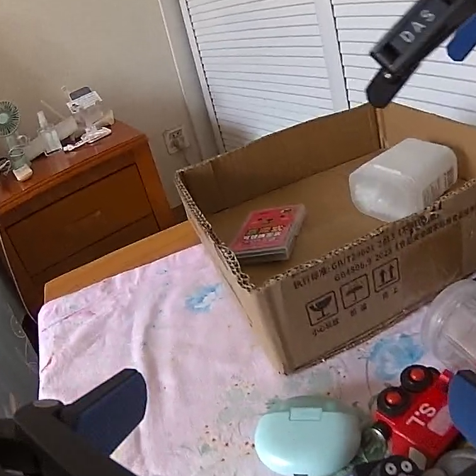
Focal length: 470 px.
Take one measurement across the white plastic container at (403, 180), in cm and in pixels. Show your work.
Real size ≈ 10.3 cm
Edges: (357, 209), (453, 151)
Size in pixels = √((453 − 357)² + (209 − 151)²) = 112 px
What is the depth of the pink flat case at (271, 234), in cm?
40.6
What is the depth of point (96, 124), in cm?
125.1
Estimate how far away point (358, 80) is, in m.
0.854
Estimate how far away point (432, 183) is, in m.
0.374
